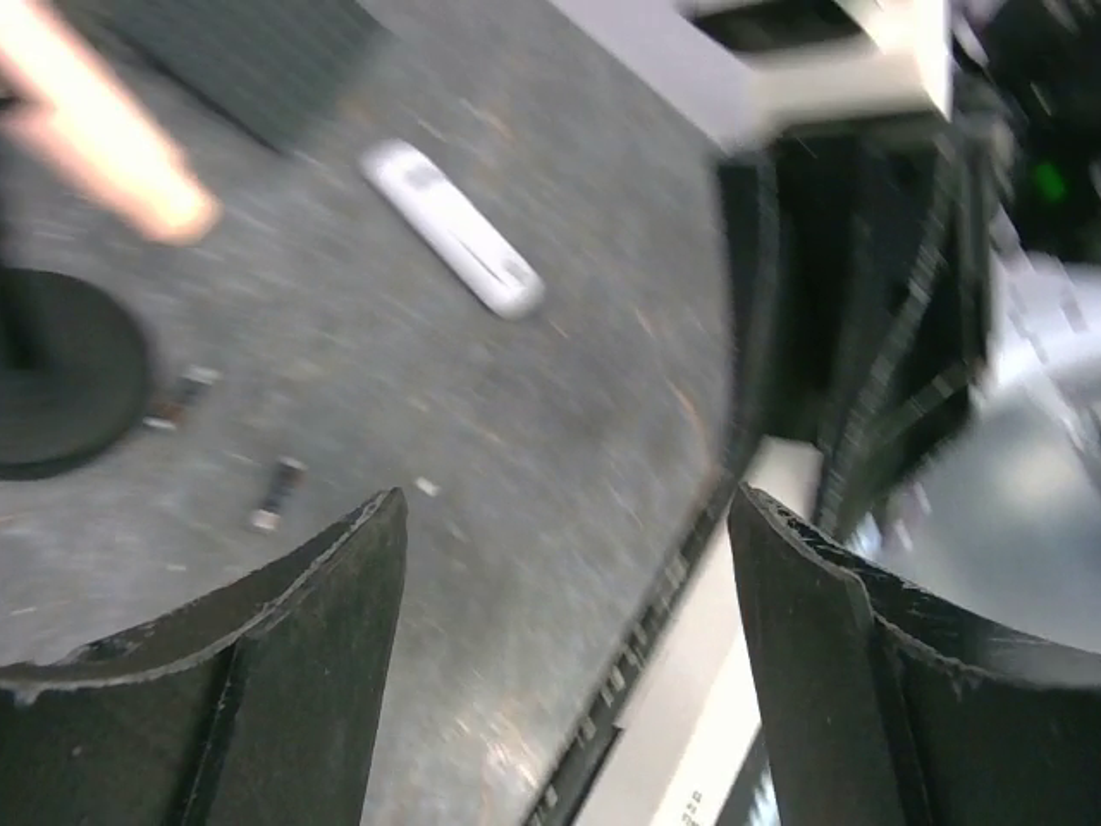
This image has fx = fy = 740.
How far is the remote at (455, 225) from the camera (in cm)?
51.4
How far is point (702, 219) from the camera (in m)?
0.65
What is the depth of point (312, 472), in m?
0.41
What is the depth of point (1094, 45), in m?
0.23
